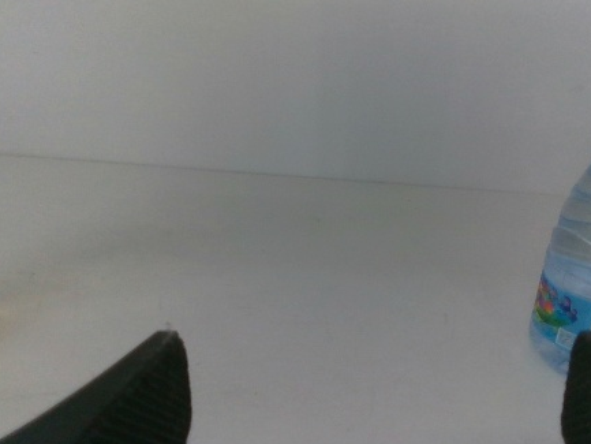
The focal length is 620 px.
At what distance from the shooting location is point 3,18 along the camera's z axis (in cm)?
60.4

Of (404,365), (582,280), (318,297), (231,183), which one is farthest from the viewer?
(231,183)

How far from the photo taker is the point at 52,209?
1.880ft

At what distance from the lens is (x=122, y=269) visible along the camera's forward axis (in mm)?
486

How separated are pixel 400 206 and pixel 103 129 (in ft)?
1.031

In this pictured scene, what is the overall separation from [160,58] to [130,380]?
21.62 inches

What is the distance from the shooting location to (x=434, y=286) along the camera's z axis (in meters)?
0.480

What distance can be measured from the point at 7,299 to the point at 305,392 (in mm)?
225

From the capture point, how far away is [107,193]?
0.607 metres

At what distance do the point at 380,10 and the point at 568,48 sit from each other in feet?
0.584

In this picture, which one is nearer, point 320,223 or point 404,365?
point 404,365

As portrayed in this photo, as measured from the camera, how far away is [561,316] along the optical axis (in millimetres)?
362

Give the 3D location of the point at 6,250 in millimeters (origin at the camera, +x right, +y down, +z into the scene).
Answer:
(-228, 23, 506)

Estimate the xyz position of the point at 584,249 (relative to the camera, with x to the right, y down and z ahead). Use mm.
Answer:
(167, 16, 348)

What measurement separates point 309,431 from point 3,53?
0.489m

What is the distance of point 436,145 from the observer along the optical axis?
61.5 cm

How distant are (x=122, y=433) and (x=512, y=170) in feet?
1.930

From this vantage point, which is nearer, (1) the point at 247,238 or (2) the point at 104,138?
(1) the point at 247,238

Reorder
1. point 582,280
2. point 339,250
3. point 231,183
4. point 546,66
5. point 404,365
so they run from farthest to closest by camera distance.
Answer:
1. point 231,183
2. point 546,66
3. point 339,250
4. point 404,365
5. point 582,280

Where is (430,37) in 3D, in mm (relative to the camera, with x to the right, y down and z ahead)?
(125, -171, 566)

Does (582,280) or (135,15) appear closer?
(582,280)

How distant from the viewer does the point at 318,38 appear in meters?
0.578

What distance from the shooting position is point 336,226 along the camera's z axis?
56.7 centimetres
